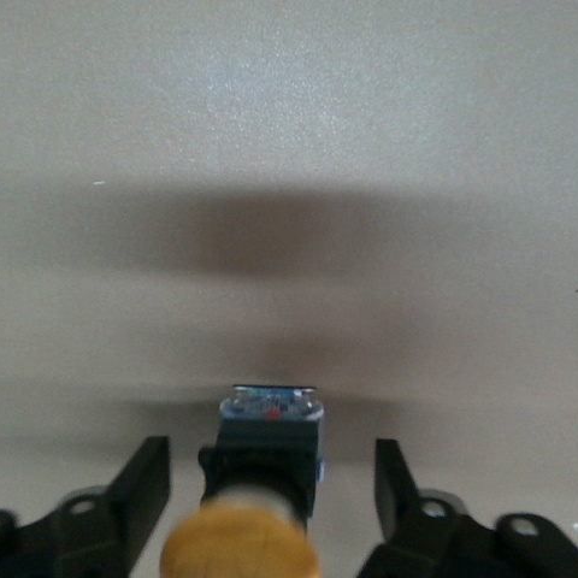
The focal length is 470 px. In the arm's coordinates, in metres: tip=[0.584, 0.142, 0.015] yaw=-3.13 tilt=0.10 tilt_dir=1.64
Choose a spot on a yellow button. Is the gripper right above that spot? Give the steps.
Yellow button: pixel (239, 544)
Spot straight below the gripper: (278, 431)
Error right in the picture: about -0.004 m
Error up in the picture: about 0.020 m, after correcting for the viewing angle (in raw pixels, the point is below the landing spot)
Picture right, in the arm's axes = (cos(yaw), sin(yaw)) = (cos(-3.13), sin(-3.13)) = (-1.000, -0.012)
Picture up, in the arm's axes = (-sin(yaw), cos(yaw)) = (0.012, -1.000)
Move = error right * picture right + error up * picture up = -0.004 * (-1.000, -0.012) + 0.020 * (0.012, -1.000) = (0.004, -0.020) m
Goal = tip + move = (0.584, 0.142) + (0.004, -0.020) = (0.588, 0.122) m
Length of the move = sqrt(0.004^2 + (-0.020)^2) = 0.02040 m
Lined up (within 0.02 m)? 0.02040 >= 0.02, so no
